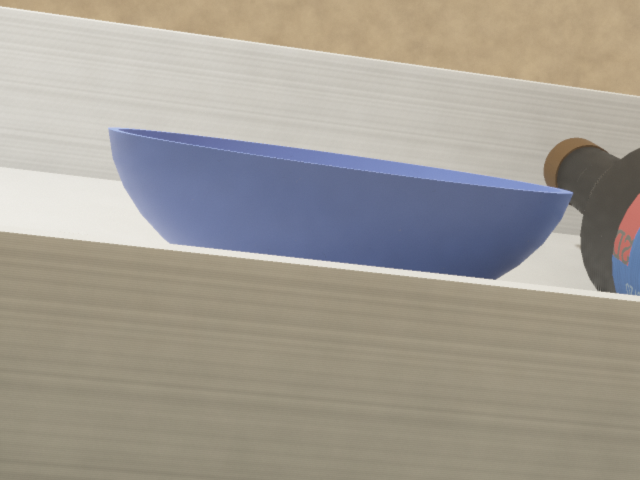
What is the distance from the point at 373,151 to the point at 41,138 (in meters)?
0.156

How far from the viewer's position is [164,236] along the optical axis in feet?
1.537

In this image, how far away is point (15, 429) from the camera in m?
0.377

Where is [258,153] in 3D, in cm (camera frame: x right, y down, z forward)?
(-2.0, -2.8, 54.4)

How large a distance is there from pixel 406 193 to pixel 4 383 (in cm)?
11.4

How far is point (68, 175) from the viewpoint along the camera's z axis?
76.3 centimetres

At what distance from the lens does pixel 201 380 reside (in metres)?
0.382

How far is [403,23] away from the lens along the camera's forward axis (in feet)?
12.328

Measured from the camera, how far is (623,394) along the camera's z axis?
1.326 ft

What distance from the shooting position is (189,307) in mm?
377

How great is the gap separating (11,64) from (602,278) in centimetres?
28.4

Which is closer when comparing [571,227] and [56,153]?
[56,153]

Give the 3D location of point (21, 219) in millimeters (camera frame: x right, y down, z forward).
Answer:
(-121, -8, 670)

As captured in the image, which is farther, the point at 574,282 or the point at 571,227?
the point at 571,227

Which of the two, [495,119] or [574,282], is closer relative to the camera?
[574,282]

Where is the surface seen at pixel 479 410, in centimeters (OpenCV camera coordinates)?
(3.8, 4.1, 39.8)

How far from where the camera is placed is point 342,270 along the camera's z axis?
0.382 meters

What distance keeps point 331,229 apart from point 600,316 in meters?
0.073

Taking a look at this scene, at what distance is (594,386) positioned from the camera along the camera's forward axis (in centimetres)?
40.2

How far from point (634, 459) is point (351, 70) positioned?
15.59 inches

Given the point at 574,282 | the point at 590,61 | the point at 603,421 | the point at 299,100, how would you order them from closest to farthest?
the point at 603,421
the point at 574,282
the point at 299,100
the point at 590,61

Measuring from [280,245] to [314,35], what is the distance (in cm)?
338.4

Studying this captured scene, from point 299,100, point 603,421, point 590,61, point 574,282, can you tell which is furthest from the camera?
point 590,61
